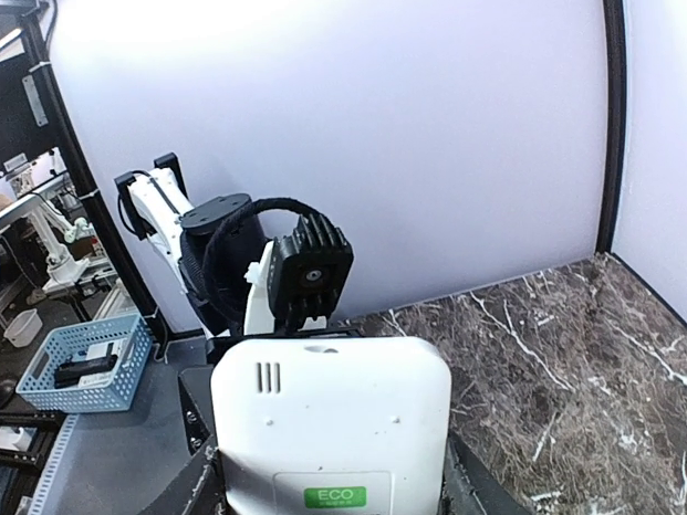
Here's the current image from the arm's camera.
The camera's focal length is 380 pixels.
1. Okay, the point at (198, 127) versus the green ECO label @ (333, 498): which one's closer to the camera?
The green ECO label @ (333, 498).
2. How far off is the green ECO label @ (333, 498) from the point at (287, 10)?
0.589 m.
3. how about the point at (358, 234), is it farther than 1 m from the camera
No.
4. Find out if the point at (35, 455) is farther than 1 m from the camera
No.
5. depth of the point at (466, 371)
0.554 m.
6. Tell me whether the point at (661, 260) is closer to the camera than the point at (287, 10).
No.
